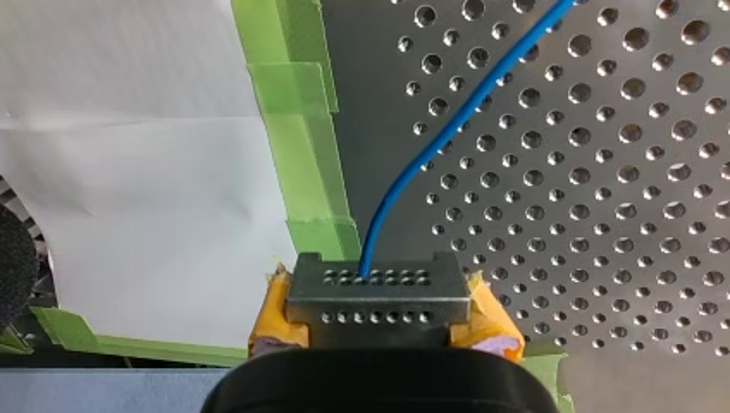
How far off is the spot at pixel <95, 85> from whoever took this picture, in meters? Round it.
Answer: 0.30 m
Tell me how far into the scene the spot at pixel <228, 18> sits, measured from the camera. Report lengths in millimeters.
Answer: 248 mm
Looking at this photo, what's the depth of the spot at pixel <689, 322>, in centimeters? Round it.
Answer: 27 cm
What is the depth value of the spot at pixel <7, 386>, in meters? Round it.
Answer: 0.48 m
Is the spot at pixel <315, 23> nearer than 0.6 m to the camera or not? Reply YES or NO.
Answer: YES
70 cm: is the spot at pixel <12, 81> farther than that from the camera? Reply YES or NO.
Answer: NO
